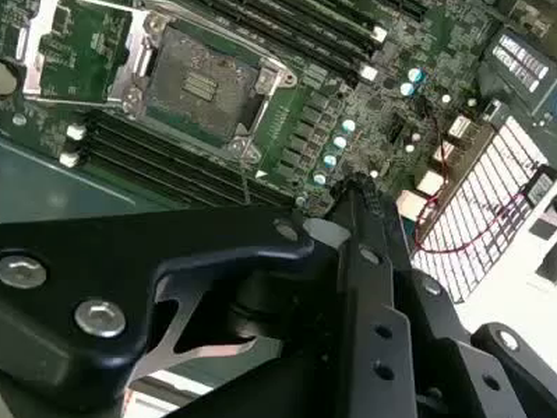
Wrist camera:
I'd like the distance from the camera to pixel (x=201, y=327). Use cm. Don't use digits.

eleven centimetres

Give me the range from the camera to pixel (x=510, y=267). Use cm. Don't use digits.

twenty-one centimetres

distance from camera to pixel (x=313, y=229)? Use cm. Don't use digits.

thirteen centimetres

Guess how far pixel (x=162, y=109) is from the lens. Use cm. Don't use digits.

thirty-six centimetres

Can you measure pixel (x=539, y=217) to pixel (x=162, y=109)? Use cm. Don't use digits.

twenty-four centimetres

